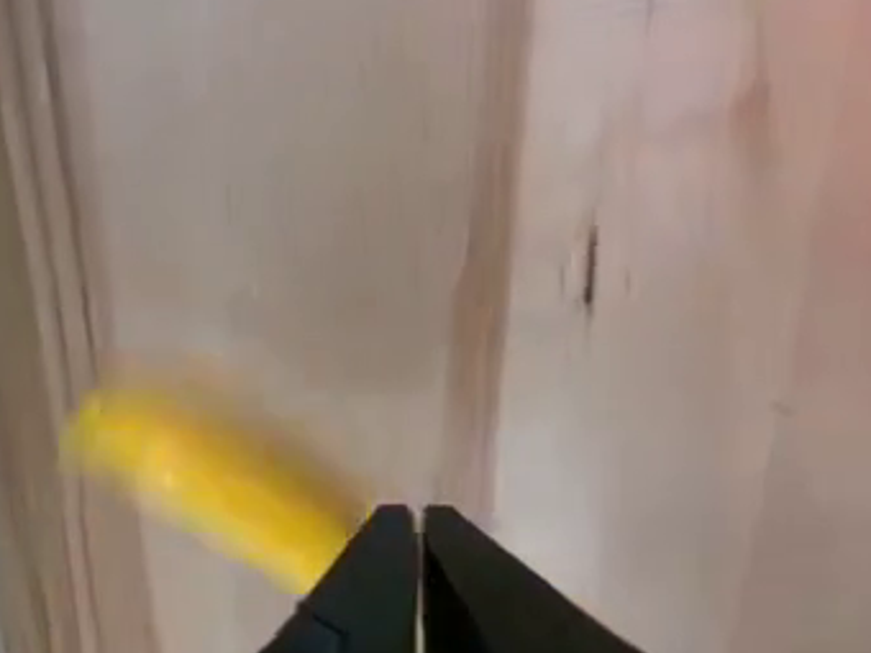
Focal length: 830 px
lateral move to align with the yellow pen at pixel 198,482: 3.6 centimetres left.
the yellow pen at pixel 198,482 depth value: 14.1 centimetres.
